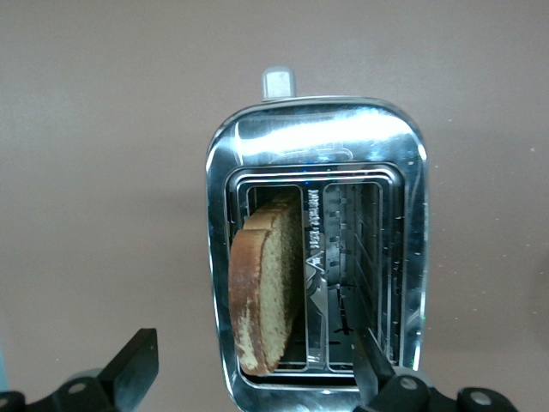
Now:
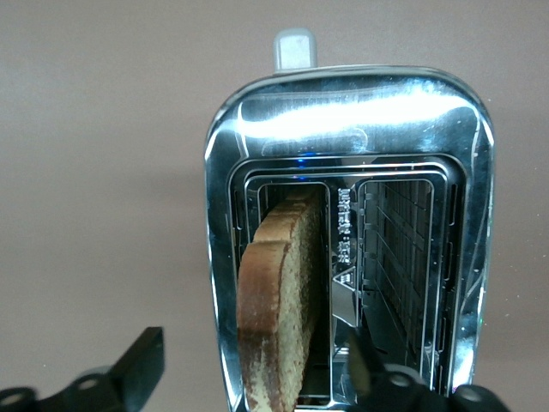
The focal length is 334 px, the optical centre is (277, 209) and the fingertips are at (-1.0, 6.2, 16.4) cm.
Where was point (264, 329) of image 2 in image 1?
[249, 292]
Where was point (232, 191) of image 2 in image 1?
[227, 192]
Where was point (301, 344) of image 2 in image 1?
[283, 318]
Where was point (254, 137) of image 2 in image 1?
[244, 150]
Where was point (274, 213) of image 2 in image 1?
[260, 210]
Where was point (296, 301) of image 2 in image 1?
[277, 280]
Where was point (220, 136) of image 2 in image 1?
[218, 150]
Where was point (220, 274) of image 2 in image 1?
[217, 258]
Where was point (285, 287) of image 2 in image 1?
[266, 263]
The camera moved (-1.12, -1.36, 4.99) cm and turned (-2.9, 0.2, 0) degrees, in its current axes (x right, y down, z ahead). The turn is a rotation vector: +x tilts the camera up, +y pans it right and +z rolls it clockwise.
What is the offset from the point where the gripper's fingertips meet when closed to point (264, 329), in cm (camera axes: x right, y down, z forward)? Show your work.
In image 1: (249, 292)
Lens distortion: small
Without the rotation = (249, 292) rotated by (2.9, -0.2, 0) degrees = (248, 274)
Parallax in y = 274 - 329 = -55 px
Pixels from centre = 274 - 209 = 65 px
Depth = (focal length * move down - pixels from centre * move ahead) / parallax = (334 * (-1.36) - 65 * 4.99) / (-55) = (-454.24 - 324.35) / (-55) = -778.59 / (-55) = 14.2 cm
Right of the camera = (x - centre x) * depth / focal length = (264 - 277) * 14.2 / 334 = -0.6 cm
Down from the camera = (y - centre y) * depth / focal length = (329 - 209) * 14.2 / 334 = 5.1 cm
Offset = (right, down, depth) - fingertips = (-0.6, 5.1, 14.2) - (-1.0, 6.2, 16.4) = (0.4, -1.1, -2.2) cm
Between the fingers? maybe
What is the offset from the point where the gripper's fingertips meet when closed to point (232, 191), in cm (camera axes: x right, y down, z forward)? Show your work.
In image 1: (227, 192)
Lens distortion: small
Without the rotation = (227, 192) rotated by (2.9, -0.2, 0) degrees = (226, 175)
Parallax in y = 175 - 191 = -16 px
Pixels from centre = 175 - 209 = -34 px
Depth = (focal length * move down - pixels from centre * move ahead) / parallax = (334 * (-1.36) - (-34) * 4.99) / (-16) = (-454.24 - (-169.66)) / (-16) = -284.58 / (-16) = 17.8 cm
Right of the camera = (x - centre x) * depth / focal length = (232 - 277) * 17.8 / 334 = -2.4 cm
Down from the camera = (y - centre y) * depth / focal length = (191 - 209) * 17.8 / 334 = -1.0 cm
Offset = (right, down, depth) - fingertips = (-2.4, -1.0, 17.8) - (-1.0, 6.2, 16.4) = (-1.4, -7.2, 1.4) cm
Between the fingers? no
